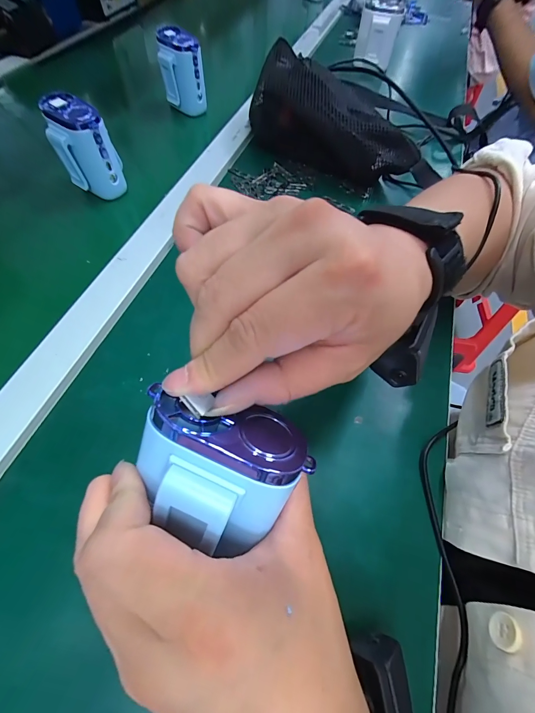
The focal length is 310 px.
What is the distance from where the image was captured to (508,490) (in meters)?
0.169

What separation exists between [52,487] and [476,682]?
0.892 ft

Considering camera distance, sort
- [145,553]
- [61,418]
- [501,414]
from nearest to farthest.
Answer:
[145,553]
[501,414]
[61,418]

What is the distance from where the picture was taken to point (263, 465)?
0.370 feet

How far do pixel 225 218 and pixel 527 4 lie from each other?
785mm

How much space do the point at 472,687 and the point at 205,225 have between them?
0.864ft

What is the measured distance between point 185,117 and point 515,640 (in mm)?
654

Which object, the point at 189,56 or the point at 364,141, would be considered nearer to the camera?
the point at 364,141

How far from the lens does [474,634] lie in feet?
0.541

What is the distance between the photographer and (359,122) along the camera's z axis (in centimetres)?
34.0

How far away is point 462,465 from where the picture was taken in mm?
199

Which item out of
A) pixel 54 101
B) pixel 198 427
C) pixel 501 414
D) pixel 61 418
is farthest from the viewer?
pixel 54 101

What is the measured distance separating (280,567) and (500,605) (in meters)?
0.128

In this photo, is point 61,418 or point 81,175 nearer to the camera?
point 61,418

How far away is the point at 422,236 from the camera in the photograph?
0.502ft

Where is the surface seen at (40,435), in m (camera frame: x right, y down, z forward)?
(-0.169, 0.059, 0.229)

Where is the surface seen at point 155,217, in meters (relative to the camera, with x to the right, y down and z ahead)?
(-0.128, -0.160, 0.354)

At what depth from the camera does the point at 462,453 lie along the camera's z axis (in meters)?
0.205

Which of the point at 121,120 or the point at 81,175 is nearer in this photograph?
the point at 81,175

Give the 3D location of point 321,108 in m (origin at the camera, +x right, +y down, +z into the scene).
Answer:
(0.061, -0.278, 0.345)

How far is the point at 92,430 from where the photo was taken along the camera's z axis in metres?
0.237

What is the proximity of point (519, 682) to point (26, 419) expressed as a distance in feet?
1.057

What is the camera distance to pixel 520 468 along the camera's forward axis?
0.162m
